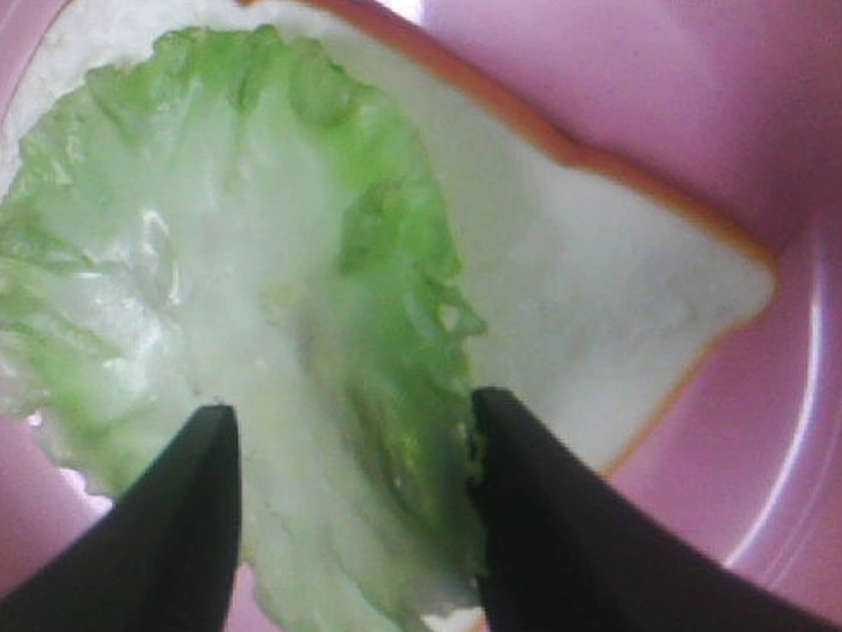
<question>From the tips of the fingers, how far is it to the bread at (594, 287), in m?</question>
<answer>approximately 0.06 metres</answer>
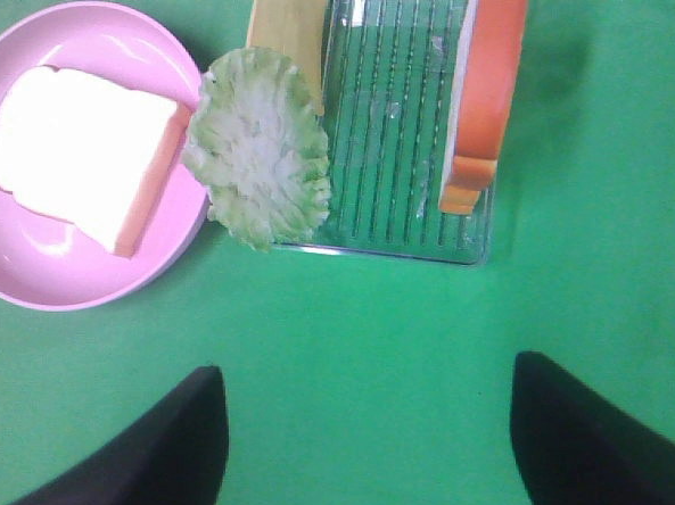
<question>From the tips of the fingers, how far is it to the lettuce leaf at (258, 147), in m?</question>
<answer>approximately 0.21 metres</answer>
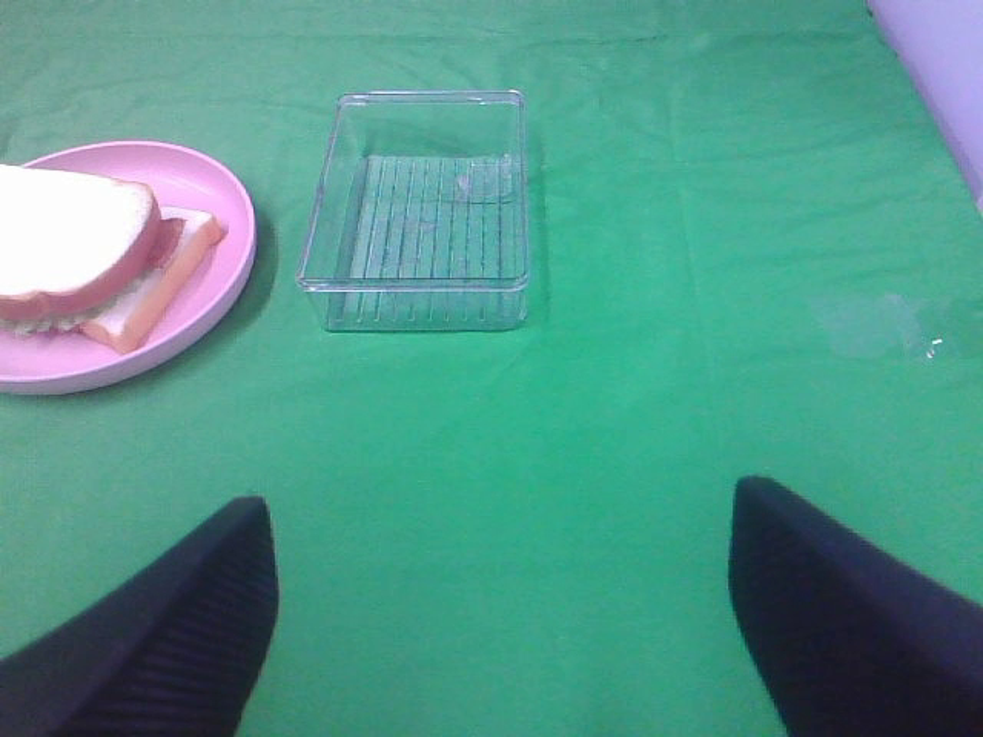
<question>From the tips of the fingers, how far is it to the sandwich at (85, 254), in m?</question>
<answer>approximately 0.41 metres</answer>
